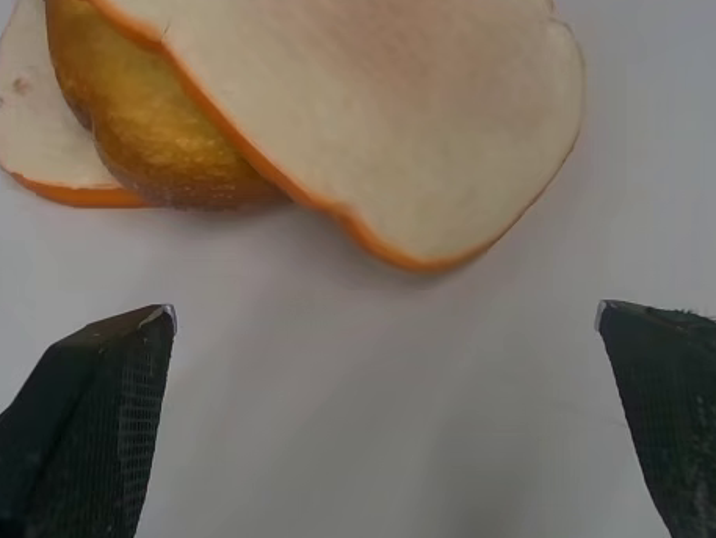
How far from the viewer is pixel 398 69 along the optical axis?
0.541 ft

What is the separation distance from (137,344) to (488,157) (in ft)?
0.39

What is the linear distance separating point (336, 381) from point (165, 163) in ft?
0.23

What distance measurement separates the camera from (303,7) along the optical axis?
156mm

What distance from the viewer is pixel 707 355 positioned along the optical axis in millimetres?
74

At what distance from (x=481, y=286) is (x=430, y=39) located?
0.231ft

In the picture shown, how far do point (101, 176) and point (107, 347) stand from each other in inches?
5.03

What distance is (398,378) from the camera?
6.41 inches

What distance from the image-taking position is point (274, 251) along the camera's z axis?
182mm

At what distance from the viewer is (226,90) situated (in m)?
0.14

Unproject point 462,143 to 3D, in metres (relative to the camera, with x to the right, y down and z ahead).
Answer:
(0.028, -0.034, 0.170)

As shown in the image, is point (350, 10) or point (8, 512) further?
point (350, 10)

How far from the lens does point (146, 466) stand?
0.09m

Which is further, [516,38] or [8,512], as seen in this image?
[516,38]

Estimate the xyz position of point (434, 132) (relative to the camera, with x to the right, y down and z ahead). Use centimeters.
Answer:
(2.0, -3.6, 16.6)

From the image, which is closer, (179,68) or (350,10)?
(179,68)

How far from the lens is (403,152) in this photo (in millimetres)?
160

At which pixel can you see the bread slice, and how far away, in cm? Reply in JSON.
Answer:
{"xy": [337, 61], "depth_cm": 15.7}
